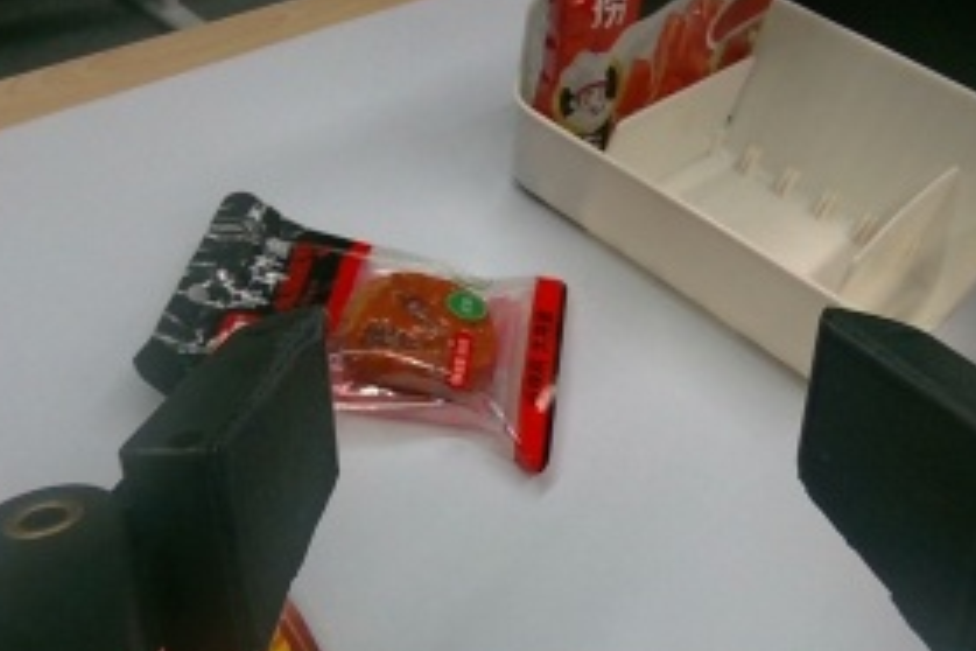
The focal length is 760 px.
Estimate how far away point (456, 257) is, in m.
0.36
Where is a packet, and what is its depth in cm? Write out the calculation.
Location: (442, 334)
Endpoints: (180, 286), (559, 370)
Size in the image = √((559 - 180)² + (370 - 286)²) = 388 px
Actual size ≈ 15.3 cm
Depth = focal length · actual size / size in the image = 760 · 15.3 / 388 = 30.0 cm
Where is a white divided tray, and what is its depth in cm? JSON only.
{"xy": [823, 180], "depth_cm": 41.4}
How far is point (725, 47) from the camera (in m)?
0.39
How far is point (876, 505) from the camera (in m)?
0.09
